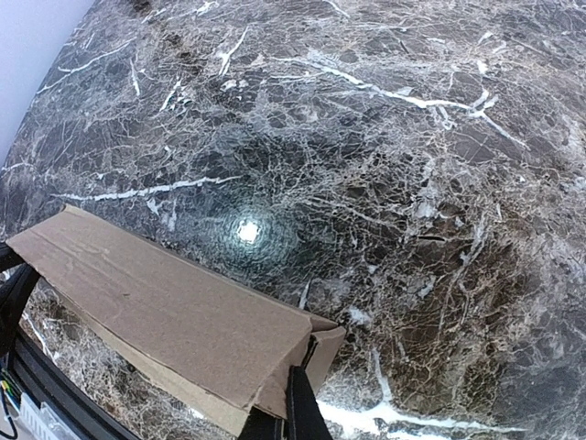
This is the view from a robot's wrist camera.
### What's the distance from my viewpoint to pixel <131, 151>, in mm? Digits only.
289

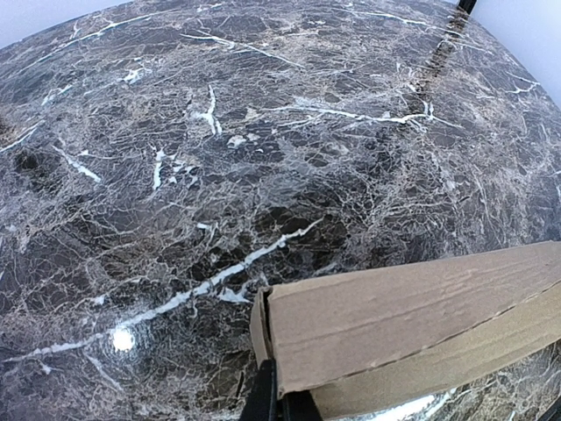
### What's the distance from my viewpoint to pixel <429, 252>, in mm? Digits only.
217

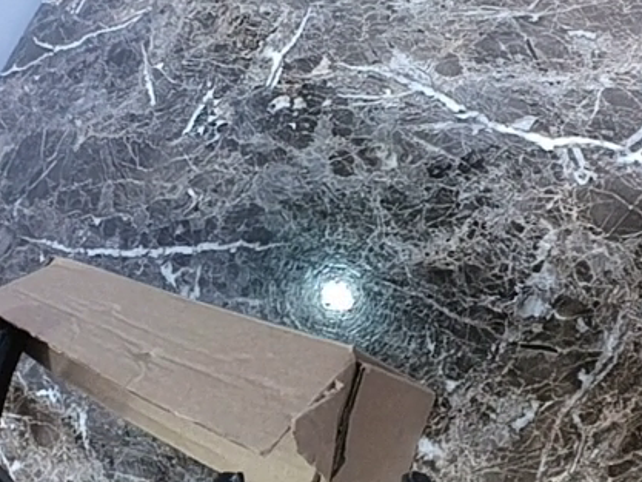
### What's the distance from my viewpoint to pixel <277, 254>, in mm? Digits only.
295

